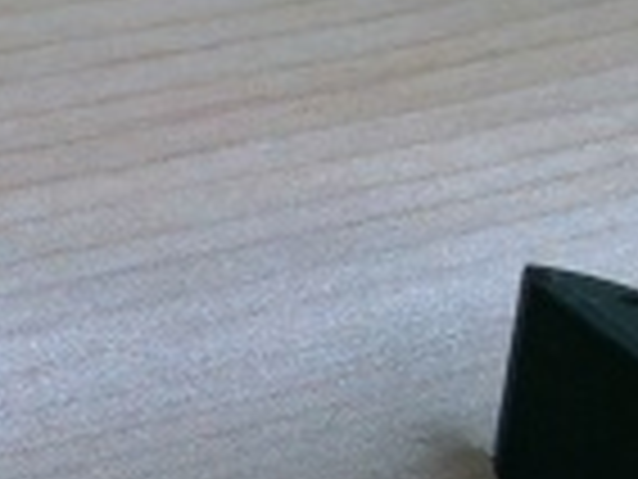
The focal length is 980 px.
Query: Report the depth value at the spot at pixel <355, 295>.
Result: about 12.2 centimetres
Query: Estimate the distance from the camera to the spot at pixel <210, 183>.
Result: about 12.5 centimetres
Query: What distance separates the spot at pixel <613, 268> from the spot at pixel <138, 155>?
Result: about 6.0 centimetres
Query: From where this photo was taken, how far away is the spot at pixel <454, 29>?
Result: about 14.7 centimetres
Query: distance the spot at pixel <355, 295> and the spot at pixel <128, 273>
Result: about 2.7 centimetres
